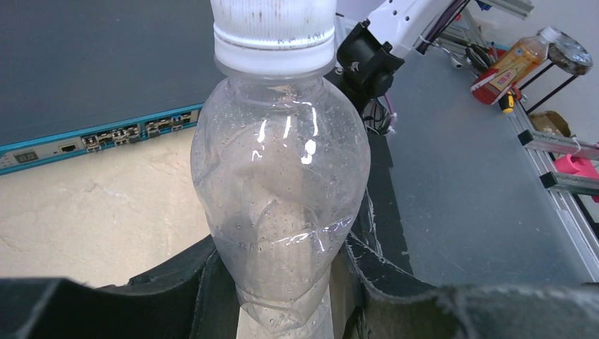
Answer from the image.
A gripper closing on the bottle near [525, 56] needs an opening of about 66 mm.
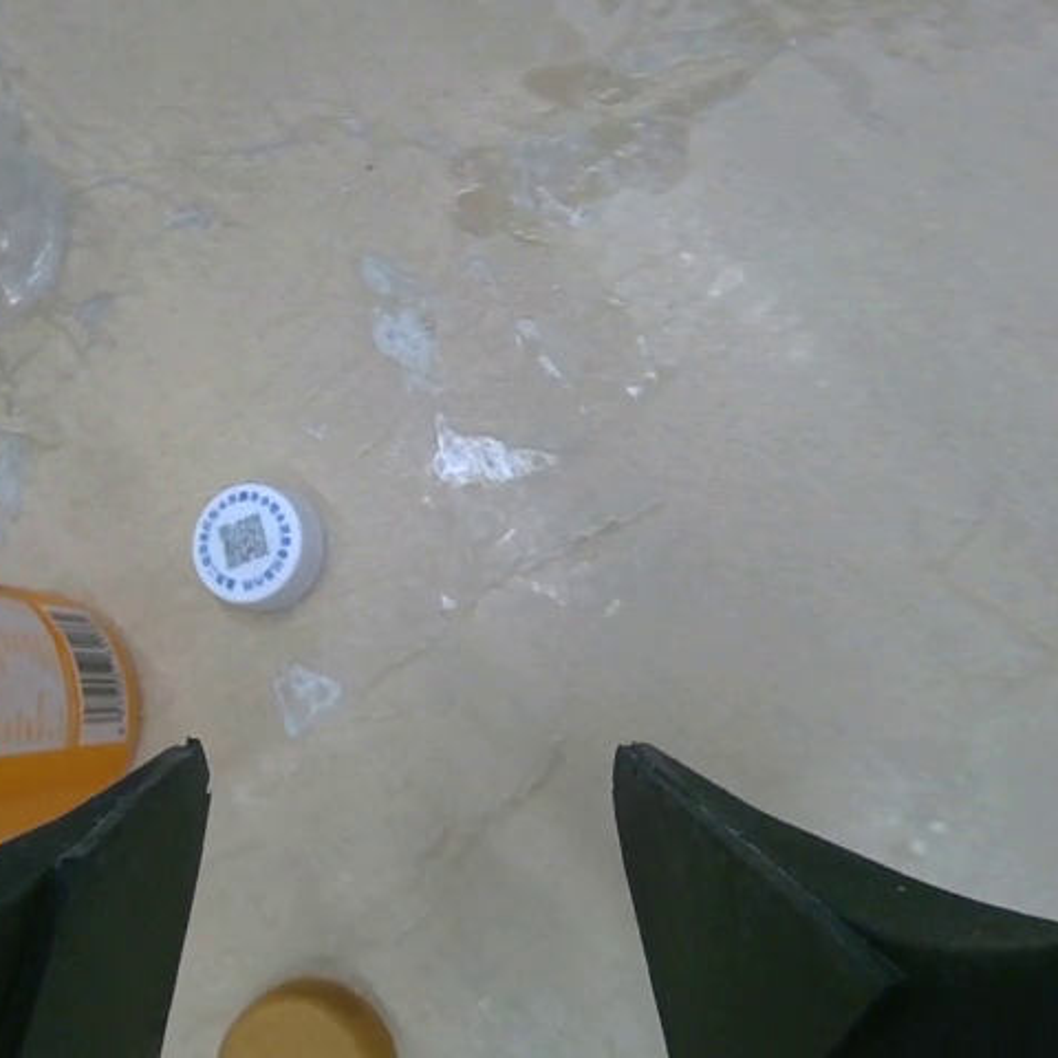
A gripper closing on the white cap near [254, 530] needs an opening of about 31 mm.
